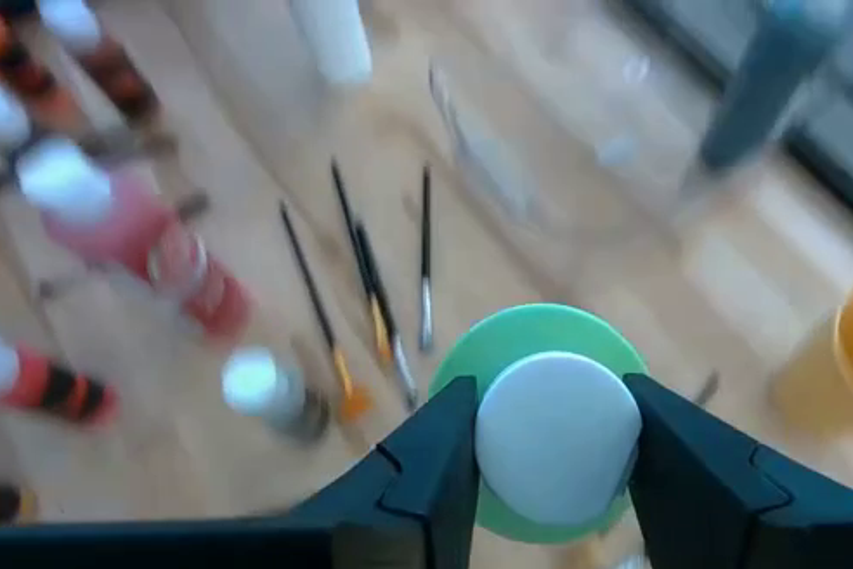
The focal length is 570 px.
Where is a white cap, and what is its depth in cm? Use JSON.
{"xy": [63, 181], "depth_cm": 25.2}
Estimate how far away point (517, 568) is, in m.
0.34
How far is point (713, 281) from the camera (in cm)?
41.4
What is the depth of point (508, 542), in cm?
34.3
